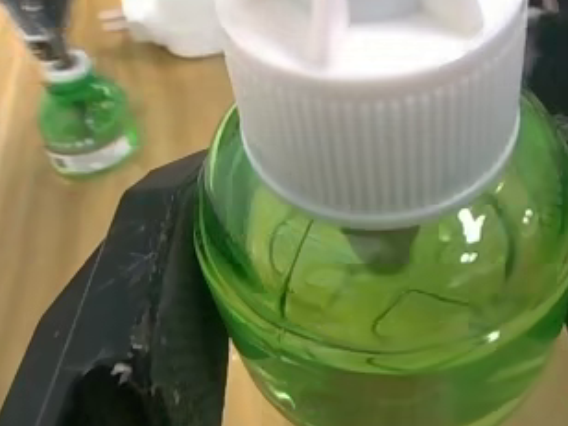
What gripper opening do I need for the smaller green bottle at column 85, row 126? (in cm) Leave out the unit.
3.9
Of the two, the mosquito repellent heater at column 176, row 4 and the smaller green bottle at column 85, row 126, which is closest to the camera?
smaller green bottle
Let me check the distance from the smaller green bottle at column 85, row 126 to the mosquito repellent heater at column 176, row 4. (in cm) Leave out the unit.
9.0
